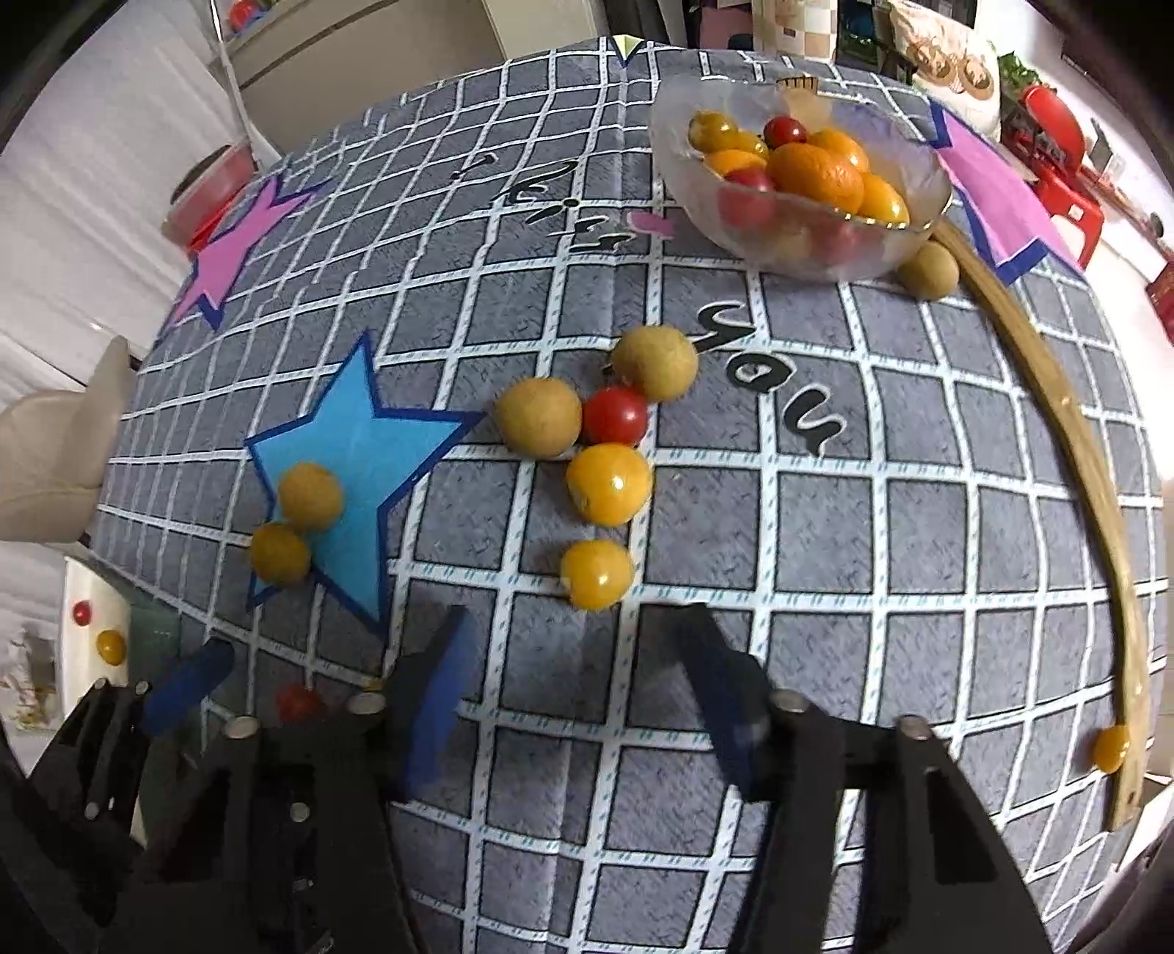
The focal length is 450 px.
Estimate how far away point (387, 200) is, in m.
0.220
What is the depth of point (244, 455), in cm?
18.3
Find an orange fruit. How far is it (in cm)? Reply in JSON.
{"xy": [808, 170], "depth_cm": 10.6}
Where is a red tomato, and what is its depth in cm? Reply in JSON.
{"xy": [613, 412], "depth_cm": 12.9}
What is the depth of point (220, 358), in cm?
21.7
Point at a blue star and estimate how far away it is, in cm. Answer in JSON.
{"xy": [376, 448], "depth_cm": 16.3}
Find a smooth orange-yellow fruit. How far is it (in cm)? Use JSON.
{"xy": [609, 478], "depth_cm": 12.1}
